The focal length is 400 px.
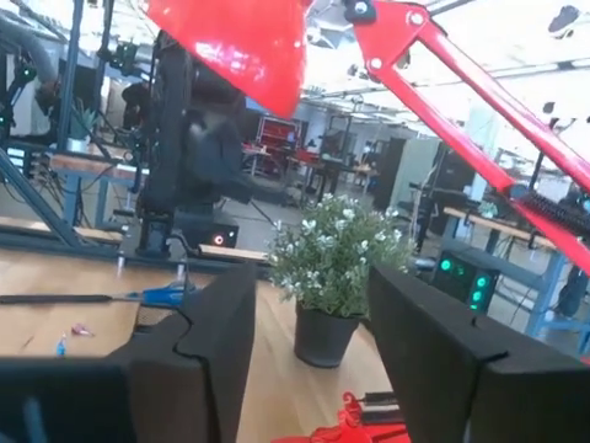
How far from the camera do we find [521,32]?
399.7 cm

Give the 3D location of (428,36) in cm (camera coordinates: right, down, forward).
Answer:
(7.9, -11.1, 24.4)

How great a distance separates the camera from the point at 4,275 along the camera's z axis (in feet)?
1.87

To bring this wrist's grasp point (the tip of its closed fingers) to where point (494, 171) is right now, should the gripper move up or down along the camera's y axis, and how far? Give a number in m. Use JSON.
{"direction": "up", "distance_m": 0.048}

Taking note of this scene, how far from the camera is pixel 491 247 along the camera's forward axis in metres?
3.74

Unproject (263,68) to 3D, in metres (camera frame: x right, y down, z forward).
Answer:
(-0.020, -0.096, 0.250)

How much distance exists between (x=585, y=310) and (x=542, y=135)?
3.92 meters

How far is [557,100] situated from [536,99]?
174mm

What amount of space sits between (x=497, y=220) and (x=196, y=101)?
358.3 centimetres

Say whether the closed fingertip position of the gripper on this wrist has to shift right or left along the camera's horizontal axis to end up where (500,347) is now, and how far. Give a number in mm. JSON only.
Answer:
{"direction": "right", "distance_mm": 29}

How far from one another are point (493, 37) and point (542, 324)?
2760 mm

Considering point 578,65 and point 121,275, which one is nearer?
point 121,275

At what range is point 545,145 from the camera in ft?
0.79

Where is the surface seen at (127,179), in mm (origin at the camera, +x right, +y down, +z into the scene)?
(-813, -205, 1887)

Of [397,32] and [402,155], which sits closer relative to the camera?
[397,32]

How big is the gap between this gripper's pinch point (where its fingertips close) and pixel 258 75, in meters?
0.18

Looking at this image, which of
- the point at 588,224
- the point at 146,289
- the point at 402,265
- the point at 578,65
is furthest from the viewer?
the point at 578,65

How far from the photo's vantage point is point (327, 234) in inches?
18.97

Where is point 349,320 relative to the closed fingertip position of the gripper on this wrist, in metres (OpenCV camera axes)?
(0.064, 0.105, 0.395)

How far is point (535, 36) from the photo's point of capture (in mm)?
3970

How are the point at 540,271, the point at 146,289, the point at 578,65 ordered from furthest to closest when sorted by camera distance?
the point at 578,65 → the point at 540,271 → the point at 146,289

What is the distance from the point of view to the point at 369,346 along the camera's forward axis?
628 mm

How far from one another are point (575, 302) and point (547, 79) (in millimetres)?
2151

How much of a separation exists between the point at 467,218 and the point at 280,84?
3801 millimetres

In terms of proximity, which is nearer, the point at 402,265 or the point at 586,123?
the point at 402,265

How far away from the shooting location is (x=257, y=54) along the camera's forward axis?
24.9 cm

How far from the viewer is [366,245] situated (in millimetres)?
463
